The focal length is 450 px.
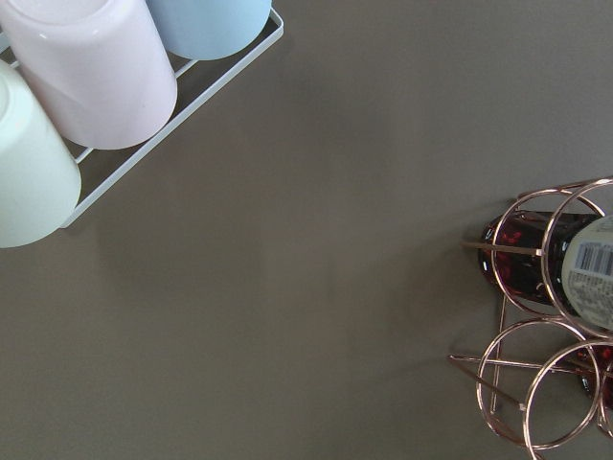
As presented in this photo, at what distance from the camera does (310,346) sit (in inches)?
13.66

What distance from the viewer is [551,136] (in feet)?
1.17

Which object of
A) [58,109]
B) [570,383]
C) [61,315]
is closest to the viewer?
[58,109]

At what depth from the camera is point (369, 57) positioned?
34.8 centimetres

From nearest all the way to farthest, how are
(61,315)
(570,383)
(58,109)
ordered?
(58,109)
(61,315)
(570,383)

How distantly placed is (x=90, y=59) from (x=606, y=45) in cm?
38.6

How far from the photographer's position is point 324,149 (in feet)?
1.14

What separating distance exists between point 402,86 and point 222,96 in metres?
0.14

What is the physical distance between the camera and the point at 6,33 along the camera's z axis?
18.3 cm

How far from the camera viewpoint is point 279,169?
34.5cm

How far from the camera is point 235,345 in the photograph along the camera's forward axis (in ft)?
1.13

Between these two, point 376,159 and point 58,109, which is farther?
point 376,159

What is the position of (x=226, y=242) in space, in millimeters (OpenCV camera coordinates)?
(-62, 8, 343)

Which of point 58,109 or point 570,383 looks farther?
point 570,383

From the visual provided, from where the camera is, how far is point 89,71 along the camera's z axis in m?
0.19

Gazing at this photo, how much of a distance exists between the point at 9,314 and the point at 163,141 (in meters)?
0.17

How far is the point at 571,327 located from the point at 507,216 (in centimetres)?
10.8

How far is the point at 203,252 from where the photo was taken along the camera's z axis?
1.120 feet

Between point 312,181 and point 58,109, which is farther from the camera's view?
point 312,181

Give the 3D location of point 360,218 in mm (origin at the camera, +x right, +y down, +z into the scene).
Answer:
(42, -11, 349)

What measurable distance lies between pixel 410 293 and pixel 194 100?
8.73 inches

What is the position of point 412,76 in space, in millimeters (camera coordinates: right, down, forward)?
(83, -123, 350)

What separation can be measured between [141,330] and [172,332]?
2.4 cm
